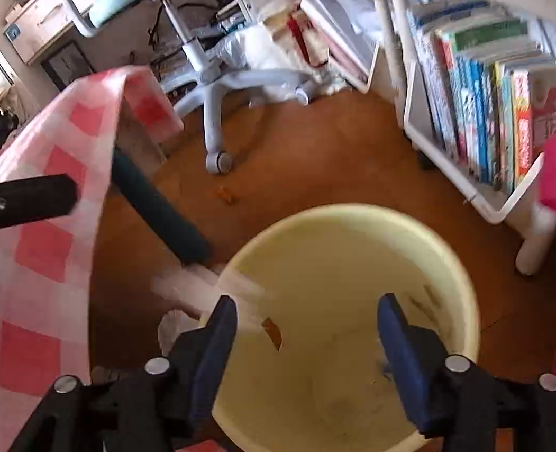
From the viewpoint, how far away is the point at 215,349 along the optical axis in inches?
3.67

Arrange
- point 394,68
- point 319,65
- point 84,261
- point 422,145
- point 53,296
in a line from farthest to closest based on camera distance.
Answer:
point 319,65 → point 394,68 → point 422,145 → point 84,261 → point 53,296

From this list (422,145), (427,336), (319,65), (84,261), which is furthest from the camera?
(319,65)

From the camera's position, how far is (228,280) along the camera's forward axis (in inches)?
10.92

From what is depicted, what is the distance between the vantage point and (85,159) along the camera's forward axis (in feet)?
1.086

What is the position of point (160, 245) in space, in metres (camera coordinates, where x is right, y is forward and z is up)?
(-0.285, 0.751, -0.048)

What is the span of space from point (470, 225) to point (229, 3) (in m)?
1.389

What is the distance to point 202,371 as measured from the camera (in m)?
0.081

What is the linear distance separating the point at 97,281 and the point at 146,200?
15.43 inches

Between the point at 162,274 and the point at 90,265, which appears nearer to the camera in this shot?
the point at 90,265

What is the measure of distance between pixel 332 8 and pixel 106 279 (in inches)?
33.38

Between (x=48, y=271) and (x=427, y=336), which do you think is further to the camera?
(x=48, y=271)

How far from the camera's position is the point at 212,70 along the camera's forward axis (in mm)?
823

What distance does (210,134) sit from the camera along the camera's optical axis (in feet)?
2.681

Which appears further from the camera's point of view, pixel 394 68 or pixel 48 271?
pixel 394 68

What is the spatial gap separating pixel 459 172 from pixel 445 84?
0.138 metres

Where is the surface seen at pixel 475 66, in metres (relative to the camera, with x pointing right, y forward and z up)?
(0.258, 0.336, 0.214)

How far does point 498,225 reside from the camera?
45.5 cm

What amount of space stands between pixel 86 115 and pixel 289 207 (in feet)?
1.413

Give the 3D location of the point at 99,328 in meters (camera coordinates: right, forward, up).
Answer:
(-0.434, 0.674, -0.245)

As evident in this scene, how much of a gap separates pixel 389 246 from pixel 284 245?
92mm

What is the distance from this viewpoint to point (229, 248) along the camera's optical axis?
0.668 m

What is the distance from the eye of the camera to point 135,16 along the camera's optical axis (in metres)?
1.271
